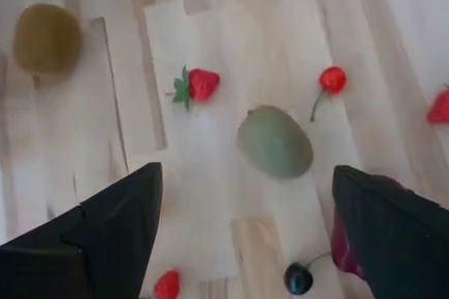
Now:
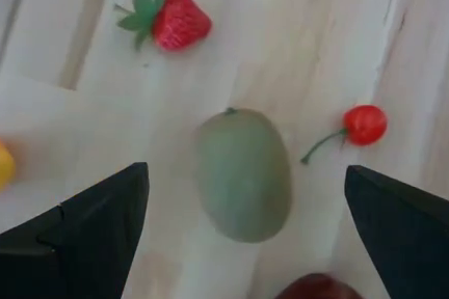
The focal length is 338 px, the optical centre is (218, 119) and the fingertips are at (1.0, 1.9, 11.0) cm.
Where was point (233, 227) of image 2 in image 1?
[283, 169]
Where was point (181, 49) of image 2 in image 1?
[210, 96]
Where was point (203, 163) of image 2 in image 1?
[250, 146]
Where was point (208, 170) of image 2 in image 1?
[254, 148]
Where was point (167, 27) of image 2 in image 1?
[197, 89]
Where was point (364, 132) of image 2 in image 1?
[335, 83]
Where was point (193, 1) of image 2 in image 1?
[203, 69]
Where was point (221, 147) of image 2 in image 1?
[254, 133]
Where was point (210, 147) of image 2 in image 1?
[249, 137]
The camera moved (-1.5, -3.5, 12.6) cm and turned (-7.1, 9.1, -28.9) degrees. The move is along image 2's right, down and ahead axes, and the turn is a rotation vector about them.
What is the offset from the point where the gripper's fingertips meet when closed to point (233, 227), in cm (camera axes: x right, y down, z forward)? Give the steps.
Match in image 1: (283, 169)
Lens distortion: small
Without the rotation = (283, 169) rotated by (7.1, -9.1, 28.9) degrees = (209, 139)
Parallax in y = 139 − 227 = -88 px
Pixels from centre = 139 − 119 = 20 px
Depth = (focal length × move down − pixels from centre × move ahead) ÷ parallax = (338 × (-3.5) − 20 × 12.6) ÷ (-88) = (-1183 − 252) ÷ (-88) = -1435 ÷ (-88) = 16.3 cm
Right of the camera = (x − centre x) × depth ÷ focal length = (233 − 218) × 16.3 ÷ 338 = 0.7 cm
Down from the camera = (y − centre y) × depth ÷ focal length = (227 − 119) × 16.3 ÷ 338 = 5.2 cm
From the fingertips = (right, down, depth) − fingertips = (0.7, 5.2, 16.3) − (1.0, 1.9, 11.0) = (-0.3, 3.3, 5.3) cm
Would closing now pinch that exact spot? no
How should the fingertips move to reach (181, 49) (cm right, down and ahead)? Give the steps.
Match in image 1: (210, 96)
Lens distortion: small
Without the rotation = (210, 96) rotated by (7.1, -9.1, 28.9) degrees = (180, 40)
Parallax in y = 40 − 49 = -9 px, too small to triangulate
Estimated depth ≈ 18.4 cm
Right of the camera = (x − centre x) × depth ÷ focal length = (181 − 218) × 18.4 ÷ 338 = -2.0 cm
Down from the camera = (y − centre y) × depth ÷ focal length = (49 − 119) × 18.4 ÷ 338 = -3.8 cm
From the fingertips = (right, down, depth) − fingertips = (-2.0, -3.8, 18.4) − (1.0, 1.9, 11.0) = (-3.0, -5.7, 7.4) cm
Would closing now pinch that exact spot? no
